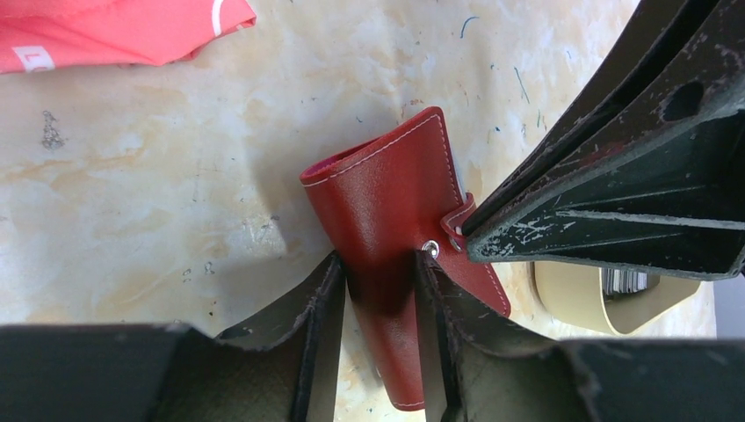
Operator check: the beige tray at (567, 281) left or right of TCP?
right

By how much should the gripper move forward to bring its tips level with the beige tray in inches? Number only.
1.0

